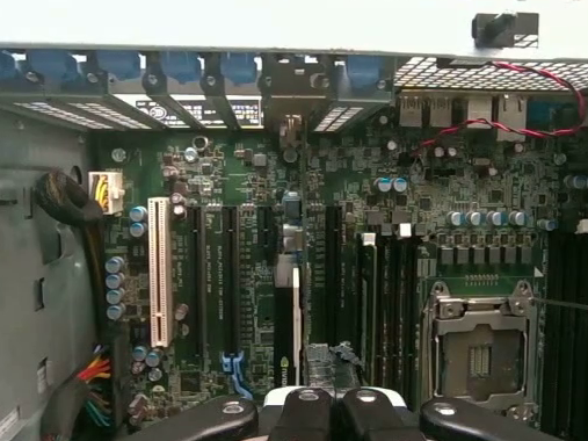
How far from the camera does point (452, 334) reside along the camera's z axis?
0.284 meters

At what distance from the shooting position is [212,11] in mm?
120

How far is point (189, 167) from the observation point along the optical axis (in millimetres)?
271

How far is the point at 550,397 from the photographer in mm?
292

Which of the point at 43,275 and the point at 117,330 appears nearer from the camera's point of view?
the point at 43,275

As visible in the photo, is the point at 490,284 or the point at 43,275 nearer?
the point at 43,275

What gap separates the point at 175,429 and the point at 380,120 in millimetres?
212

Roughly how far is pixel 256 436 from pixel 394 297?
0.196 metres

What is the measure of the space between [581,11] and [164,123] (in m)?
0.192

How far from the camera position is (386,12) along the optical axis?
12.3 centimetres

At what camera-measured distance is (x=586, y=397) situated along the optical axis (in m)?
0.294

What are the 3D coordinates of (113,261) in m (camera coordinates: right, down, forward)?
(-0.104, 0.024, 0.265)

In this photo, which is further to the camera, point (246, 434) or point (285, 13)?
point (285, 13)

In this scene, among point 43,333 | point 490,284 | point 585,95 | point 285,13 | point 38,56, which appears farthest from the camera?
point 490,284

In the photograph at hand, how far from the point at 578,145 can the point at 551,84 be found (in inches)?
2.97

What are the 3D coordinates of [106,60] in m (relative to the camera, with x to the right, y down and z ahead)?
(-0.060, -0.051, 0.147)

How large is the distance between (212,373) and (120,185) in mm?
125

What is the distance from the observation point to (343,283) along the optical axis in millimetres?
278

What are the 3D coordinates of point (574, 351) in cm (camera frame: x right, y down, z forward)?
(18.4, 8.5, 29.1)

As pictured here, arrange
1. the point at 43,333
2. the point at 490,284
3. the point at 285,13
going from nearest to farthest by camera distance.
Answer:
the point at 285,13
the point at 43,333
the point at 490,284

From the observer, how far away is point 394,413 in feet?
0.333

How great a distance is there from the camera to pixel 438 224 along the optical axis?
0.921 ft

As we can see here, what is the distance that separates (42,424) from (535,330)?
28.2 cm
